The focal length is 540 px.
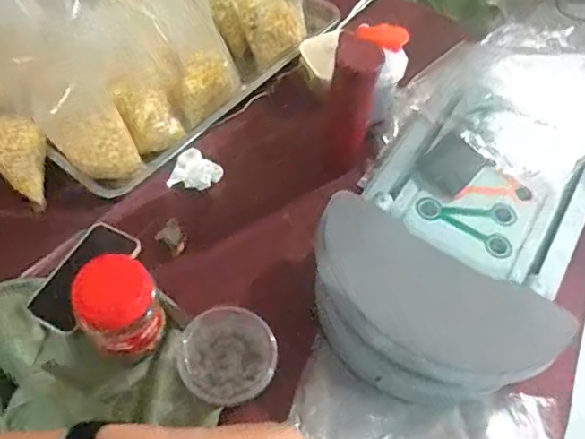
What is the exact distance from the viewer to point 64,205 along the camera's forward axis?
0.801m

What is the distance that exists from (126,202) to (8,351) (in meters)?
0.259

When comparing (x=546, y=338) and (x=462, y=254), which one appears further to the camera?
(x=462, y=254)

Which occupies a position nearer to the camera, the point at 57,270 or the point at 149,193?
the point at 57,270

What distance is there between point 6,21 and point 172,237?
0.422 metres

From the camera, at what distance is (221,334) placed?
66.9cm

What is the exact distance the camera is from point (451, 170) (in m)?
0.800

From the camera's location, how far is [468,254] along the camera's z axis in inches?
28.57

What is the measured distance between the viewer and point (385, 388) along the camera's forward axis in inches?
26.34

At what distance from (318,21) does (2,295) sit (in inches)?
28.04

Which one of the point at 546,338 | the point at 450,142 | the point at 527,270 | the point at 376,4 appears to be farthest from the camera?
the point at 376,4

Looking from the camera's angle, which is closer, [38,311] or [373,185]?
[38,311]

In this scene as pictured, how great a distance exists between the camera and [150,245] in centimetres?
78.1

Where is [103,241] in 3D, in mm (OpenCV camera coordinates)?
(-261, 30, 749)

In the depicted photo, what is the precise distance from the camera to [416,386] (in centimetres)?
65.8

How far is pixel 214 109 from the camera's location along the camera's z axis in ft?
2.809

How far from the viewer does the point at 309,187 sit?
88.4 centimetres

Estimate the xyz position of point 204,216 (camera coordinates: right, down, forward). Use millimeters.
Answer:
(-142, -5, 877)

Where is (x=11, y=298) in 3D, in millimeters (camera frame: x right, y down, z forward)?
(-357, 101, 689)

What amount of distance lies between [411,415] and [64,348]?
1.430 ft

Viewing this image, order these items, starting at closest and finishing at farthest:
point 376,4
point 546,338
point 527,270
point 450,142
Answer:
1. point 546,338
2. point 527,270
3. point 450,142
4. point 376,4

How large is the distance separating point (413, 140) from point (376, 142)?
0.065 metres

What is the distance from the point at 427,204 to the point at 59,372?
0.536m
